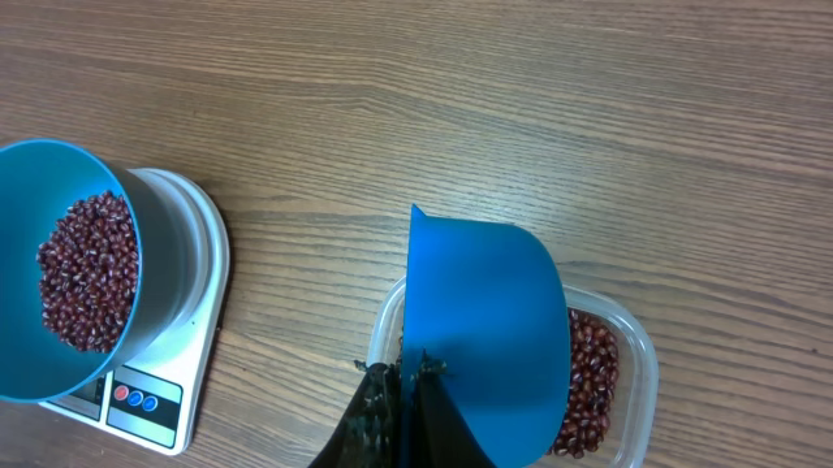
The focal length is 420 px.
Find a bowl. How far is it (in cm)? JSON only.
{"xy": [54, 174], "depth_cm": 30.8}
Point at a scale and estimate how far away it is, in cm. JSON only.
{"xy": [137, 402], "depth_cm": 34.2}
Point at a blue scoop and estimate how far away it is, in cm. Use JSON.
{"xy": [487, 324], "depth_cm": 10.1}
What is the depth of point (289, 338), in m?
0.341
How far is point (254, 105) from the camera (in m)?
0.363
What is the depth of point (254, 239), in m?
0.353
